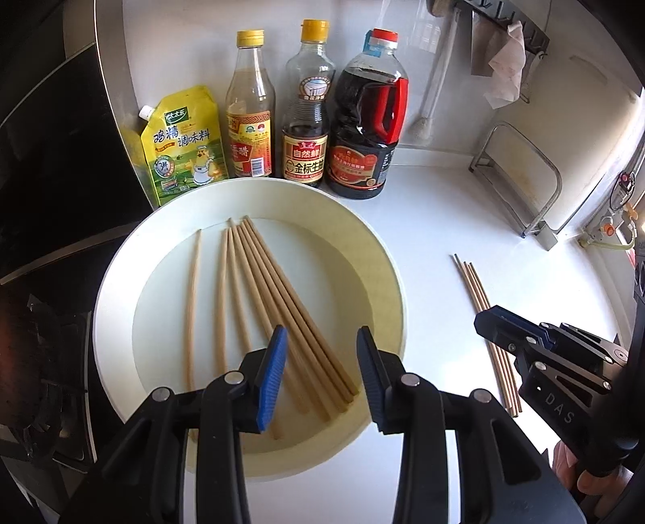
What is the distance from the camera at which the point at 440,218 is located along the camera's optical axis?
1.232 feet

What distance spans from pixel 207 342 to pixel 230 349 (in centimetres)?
2.5

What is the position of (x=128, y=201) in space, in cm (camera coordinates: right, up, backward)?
(-28.3, 10.0, -27.0)

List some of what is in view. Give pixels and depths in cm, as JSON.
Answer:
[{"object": "shallow round white basin", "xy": [374, 258], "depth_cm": 23.6}, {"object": "large dark soy sauce jug", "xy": [369, 120], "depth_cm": 27.8}, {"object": "yellow seasoning pouch", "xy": [184, 145], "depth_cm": 29.0}]

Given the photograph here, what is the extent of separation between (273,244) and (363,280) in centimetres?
11.2

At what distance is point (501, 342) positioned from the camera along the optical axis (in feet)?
0.404

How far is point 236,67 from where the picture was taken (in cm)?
20.3

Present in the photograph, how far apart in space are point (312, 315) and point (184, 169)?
288 mm

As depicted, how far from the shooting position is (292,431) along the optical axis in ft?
0.584

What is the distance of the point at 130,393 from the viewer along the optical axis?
0.150 m

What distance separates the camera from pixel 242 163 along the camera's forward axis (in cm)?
30.3

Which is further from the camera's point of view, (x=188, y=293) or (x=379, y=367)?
(x=188, y=293)

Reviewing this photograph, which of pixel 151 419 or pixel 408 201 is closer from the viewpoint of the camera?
pixel 151 419

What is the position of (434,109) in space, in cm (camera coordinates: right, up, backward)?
(20.3, 29.0, -34.3)

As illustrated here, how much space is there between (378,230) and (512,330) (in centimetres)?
24.7

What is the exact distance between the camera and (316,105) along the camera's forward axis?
0.256 meters

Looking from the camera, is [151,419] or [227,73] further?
[227,73]

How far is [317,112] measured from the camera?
26.8cm
